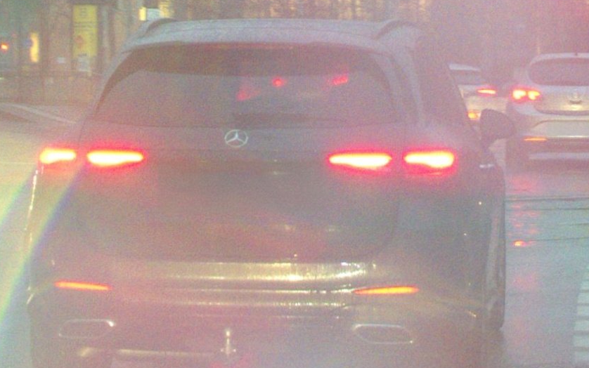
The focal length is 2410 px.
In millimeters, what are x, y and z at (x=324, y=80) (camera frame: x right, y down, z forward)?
(110, -379, 8844)

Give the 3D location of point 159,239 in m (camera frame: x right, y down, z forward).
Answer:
(-0.49, 0.20, 8.85)

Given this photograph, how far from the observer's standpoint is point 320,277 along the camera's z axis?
8.82 metres

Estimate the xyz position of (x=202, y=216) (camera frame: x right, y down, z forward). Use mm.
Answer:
(-339, 118, 8842)

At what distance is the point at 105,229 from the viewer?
889cm

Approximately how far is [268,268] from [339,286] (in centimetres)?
27

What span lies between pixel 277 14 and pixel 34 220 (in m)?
1.18

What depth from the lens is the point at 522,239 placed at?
8.84m

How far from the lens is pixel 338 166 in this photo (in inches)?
348

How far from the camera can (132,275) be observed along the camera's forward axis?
8906 mm

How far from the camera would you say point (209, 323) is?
8.88 meters

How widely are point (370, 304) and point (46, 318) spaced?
1.20 meters

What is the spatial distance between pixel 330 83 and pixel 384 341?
96 cm

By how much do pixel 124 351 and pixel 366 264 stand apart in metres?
0.94

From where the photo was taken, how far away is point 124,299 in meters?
8.90

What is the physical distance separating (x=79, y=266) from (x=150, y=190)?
389 millimetres

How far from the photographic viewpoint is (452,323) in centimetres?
878

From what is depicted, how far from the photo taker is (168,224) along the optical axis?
881 cm
